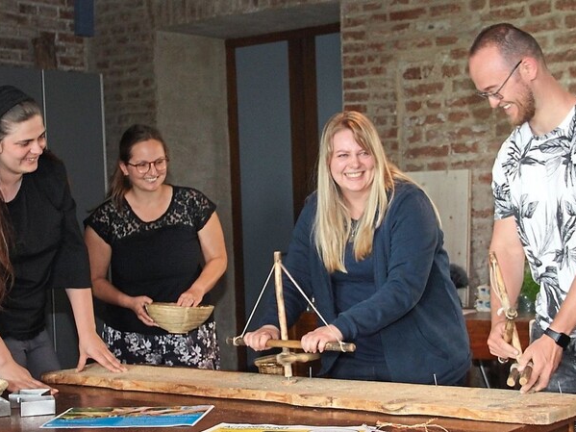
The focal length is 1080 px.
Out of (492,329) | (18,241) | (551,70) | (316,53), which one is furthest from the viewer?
(316,53)

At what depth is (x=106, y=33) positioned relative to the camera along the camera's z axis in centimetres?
709

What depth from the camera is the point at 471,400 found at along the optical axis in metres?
2.58

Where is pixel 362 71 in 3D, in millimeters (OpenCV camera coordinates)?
(409, -797, 5963)

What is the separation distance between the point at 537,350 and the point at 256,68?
4.71 meters

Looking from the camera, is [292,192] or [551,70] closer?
[551,70]

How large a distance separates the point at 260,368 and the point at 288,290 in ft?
1.07

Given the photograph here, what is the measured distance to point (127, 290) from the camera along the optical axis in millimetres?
4377

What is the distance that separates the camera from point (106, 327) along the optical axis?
14.5ft

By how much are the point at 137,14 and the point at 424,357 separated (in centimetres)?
430

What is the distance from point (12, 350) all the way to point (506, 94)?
5.86 feet

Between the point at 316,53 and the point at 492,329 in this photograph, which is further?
the point at 316,53

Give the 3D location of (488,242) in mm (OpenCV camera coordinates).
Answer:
(1039, 139, 5557)

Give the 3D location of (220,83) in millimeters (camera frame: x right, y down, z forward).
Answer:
(-448, -884, 7212)

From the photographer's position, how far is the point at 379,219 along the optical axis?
10.6 ft

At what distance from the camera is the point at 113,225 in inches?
172

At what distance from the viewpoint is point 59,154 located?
19.2 feet

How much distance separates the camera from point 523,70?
2782 millimetres

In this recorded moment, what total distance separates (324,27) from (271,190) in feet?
3.65

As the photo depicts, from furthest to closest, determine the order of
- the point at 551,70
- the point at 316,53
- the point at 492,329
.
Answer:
the point at 316,53 > the point at 551,70 > the point at 492,329

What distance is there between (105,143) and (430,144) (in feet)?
6.95

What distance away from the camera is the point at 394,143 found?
5.85 m

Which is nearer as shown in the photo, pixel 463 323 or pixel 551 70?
pixel 463 323
